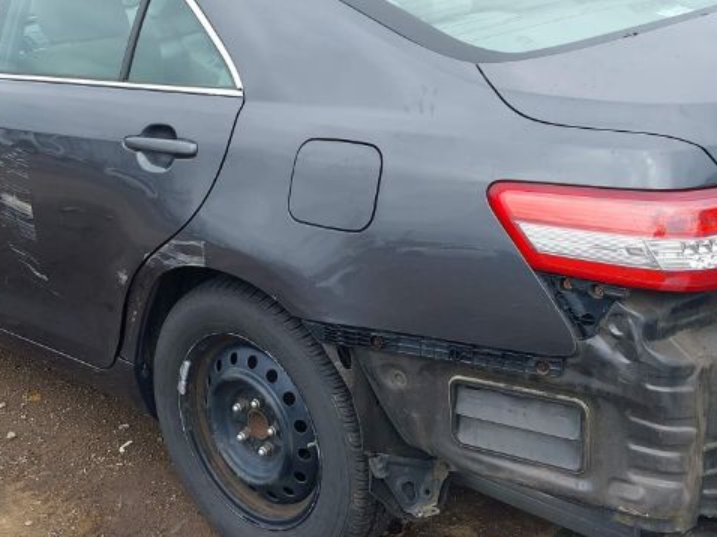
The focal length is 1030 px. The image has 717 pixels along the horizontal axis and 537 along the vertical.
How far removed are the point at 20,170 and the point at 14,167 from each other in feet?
0.10

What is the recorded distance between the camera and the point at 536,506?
7.27 feet

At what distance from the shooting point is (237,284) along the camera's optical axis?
2.51 meters

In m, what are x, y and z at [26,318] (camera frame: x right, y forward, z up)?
(-1.04, 3.18, -0.16)

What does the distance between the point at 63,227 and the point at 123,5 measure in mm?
661

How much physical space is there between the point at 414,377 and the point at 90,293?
110 cm

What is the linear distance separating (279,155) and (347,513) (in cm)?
87

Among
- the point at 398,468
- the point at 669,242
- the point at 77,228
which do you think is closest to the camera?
the point at 669,242

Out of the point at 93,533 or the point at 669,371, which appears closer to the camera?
the point at 669,371

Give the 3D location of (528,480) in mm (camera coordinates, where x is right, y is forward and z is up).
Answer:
(346, 2160, -431)

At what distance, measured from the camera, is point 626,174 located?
1.93 metres

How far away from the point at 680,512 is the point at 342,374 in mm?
765

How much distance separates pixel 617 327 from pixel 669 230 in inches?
8.1

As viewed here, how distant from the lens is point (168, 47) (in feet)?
8.81

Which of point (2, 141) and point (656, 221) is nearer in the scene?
point (656, 221)

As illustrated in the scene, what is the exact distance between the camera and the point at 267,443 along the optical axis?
8.79ft

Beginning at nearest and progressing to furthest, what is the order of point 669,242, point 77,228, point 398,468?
point 669,242 < point 398,468 < point 77,228

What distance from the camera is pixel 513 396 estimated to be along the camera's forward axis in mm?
2123

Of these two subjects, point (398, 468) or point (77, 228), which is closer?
point (398, 468)

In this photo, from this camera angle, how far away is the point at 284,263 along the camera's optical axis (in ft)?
7.54

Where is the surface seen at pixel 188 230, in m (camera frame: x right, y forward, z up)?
(-0.42, 2.51, 0.09)

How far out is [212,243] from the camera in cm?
245

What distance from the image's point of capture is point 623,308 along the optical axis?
195 centimetres
